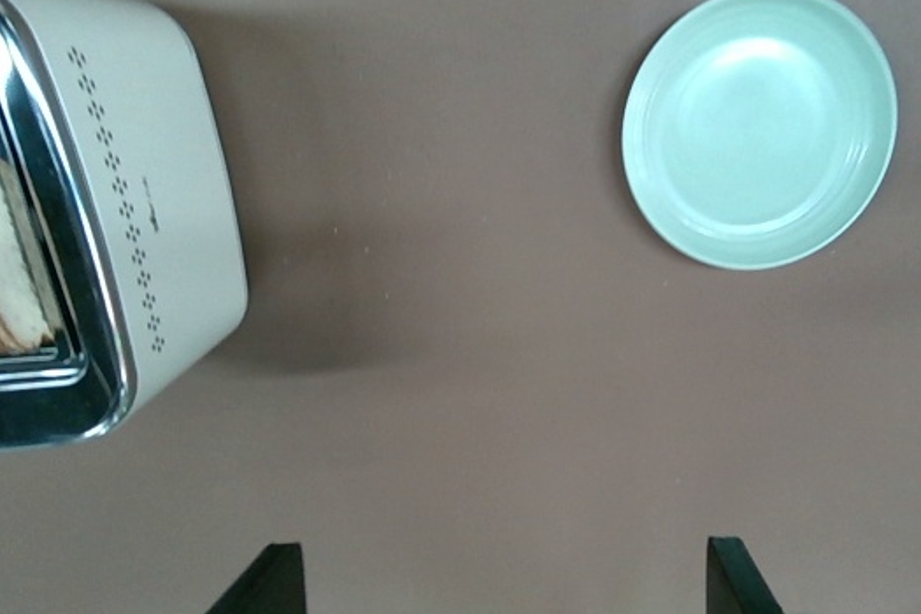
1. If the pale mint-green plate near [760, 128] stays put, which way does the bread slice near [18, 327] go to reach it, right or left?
right
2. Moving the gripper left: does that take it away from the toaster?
no
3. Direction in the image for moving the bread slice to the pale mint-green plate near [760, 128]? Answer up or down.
up
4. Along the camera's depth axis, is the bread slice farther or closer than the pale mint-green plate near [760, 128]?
closer
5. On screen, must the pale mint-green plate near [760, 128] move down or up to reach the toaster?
down
